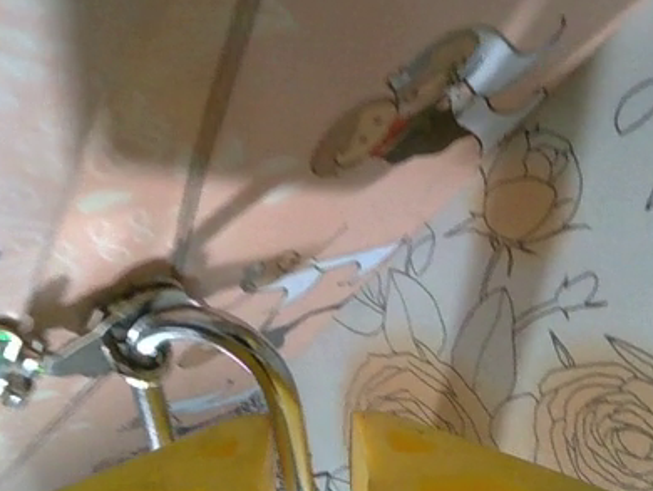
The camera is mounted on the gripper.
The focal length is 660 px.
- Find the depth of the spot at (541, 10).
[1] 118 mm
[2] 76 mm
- [2] 76 mm
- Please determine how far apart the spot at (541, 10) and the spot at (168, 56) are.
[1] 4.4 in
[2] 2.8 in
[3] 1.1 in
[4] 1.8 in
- [4] 1.8 in
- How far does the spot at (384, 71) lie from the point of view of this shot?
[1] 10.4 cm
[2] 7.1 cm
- [2] 7.1 cm
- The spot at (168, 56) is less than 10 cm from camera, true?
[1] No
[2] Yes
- [2] Yes
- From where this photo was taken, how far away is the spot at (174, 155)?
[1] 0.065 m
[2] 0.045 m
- [1] 0.065 m
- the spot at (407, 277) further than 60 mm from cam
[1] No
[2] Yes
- [2] Yes
